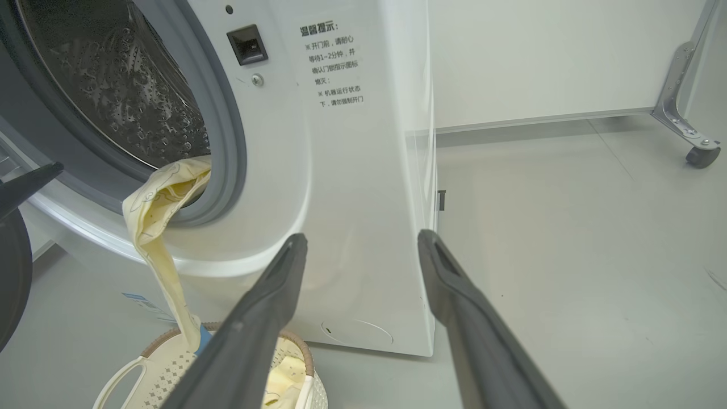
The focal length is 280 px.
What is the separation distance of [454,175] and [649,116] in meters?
0.57

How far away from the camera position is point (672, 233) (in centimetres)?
49.1

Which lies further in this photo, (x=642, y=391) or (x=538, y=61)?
(x=538, y=61)

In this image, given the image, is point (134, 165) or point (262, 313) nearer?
point (262, 313)

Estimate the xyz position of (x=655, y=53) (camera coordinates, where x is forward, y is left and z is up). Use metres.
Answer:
(0.585, -0.655, 0.330)

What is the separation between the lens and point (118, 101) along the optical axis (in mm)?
416

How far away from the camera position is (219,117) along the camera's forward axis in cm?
22.6

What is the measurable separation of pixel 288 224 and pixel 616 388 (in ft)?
1.56

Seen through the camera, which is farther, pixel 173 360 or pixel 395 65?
pixel 173 360

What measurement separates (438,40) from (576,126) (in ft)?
1.62

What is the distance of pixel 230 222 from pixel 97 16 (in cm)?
36.3

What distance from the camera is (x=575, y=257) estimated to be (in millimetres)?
505

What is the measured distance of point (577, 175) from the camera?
653mm

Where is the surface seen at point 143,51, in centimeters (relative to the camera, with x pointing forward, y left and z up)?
(45.4, 36.8, 25.0)

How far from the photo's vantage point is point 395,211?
22.1cm

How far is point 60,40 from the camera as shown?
32.7 cm

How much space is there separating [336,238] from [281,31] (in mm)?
170

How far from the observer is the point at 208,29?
7.22 inches

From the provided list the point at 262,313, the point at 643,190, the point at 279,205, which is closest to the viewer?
the point at 262,313

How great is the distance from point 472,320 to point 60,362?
90.7 centimetres

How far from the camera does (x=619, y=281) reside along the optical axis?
0.46 metres

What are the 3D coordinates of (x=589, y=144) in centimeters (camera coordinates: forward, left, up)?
(72.1, -59.9, 15.0)

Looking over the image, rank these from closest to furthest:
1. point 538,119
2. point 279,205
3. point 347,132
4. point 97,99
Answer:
1. point 347,132
2. point 279,205
3. point 97,99
4. point 538,119
